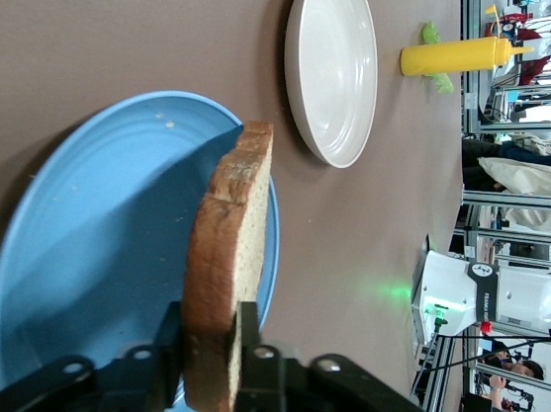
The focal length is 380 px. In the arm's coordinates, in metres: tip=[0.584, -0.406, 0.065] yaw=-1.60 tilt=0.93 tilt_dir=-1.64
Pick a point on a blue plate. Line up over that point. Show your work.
Blue plate: pixel (86, 274)
Spot straight below the gripper: (122, 289)
Error right in the image: about -0.020 m
Error up in the image: about 0.015 m
Image right, in the arm's axes = (cos(yaw), sin(yaw)) = (cos(-1.60), sin(-1.60)) = (-0.029, -1.000)
Image up, in the arm's axes = (-sin(yaw), cos(yaw)) = (1.000, -0.029)
Move = error right * image right + error up * image up = -0.020 * (-0.029, -1.000) + 0.015 * (1.000, -0.029) = (0.016, 0.020) m
Target = tip + move = (0.584, -0.406) + (0.016, 0.020) = (0.600, -0.386) m
Distance to move = sqrt(0.016^2 + 0.020^2) = 0.026 m
Lined up before moving (within 0.02 m)? 0.026 >= 0.02, so no
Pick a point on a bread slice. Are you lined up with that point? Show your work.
Bread slice: pixel (227, 264)
Spot straight below the gripper: (122, 289)
Error right in the image: about -0.020 m, after correcting for the viewing angle (in raw pixels, the point is right of the landing spot)
Error up in the image: about 0.037 m
Image right, in the arm's axes = (cos(yaw), sin(yaw)) = (cos(-1.60), sin(-1.60)) = (-0.029, -1.000)
Image up, in the arm's axes = (-sin(yaw), cos(yaw)) = (1.000, -0.029)
Move = error right * image right + error up * image up = -0.020 * (-0.029, -1.000) + 0.037 * (1.000, -0.029) = (0.038, 0.019) m
Target = tip + move = (0.584, -0.406) + (0.038, 0.019) = (0.622, -0.387) m
Distance to move = sqrt(0.038^2 + 0.019^2) = 0.042 m
Lined up (within 0.02 m)? 0.042 >= 0.02, so no
